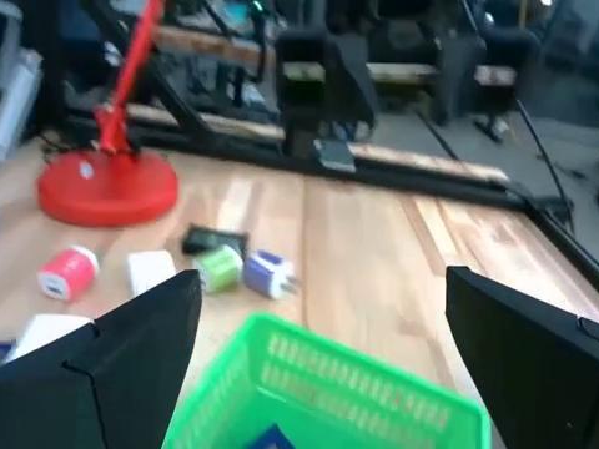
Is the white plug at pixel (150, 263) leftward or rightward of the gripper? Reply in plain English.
It's left for the white plug at pixel (150, 263).
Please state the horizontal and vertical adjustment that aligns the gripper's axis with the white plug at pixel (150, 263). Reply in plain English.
The alignment correction needed for the white plug at pixel (150, 263) in the gripper frame is 13.1cm to the left and 9.8cm down.
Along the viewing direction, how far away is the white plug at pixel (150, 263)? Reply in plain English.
The camera is 34.0cm from the white plug at pixel (150, 263).
